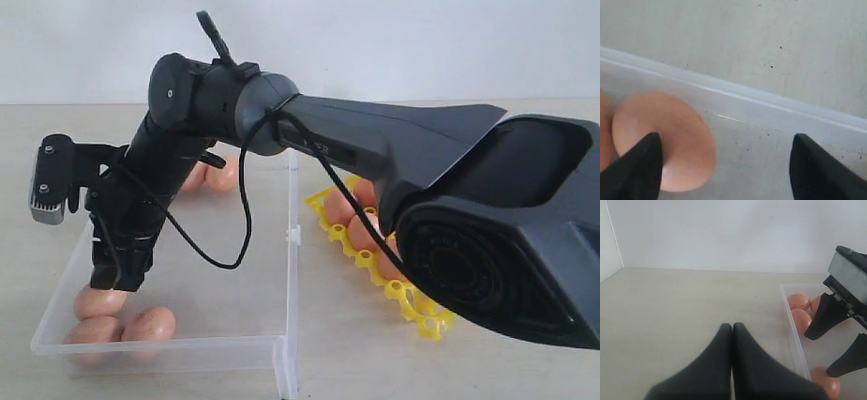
Is the brown egg seen at x=674, y=138 more in the foreground than the spot at pixel x=776, y=53? Return JSON.

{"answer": true}

Is the spot at pixel x=692, y=94 more in the foreground than the spot at pixel x=668, y=142? Return JSON.

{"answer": false}

Is the spot at pixel x=751, y=11 more in the foreground than the spot at pixel x=688, y=192? Return JSON.

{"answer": false}

What's the depth of the spot at pixel x=642, y=39 in this frame? I need it in centimeters. Return JSON.

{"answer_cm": 18.5}

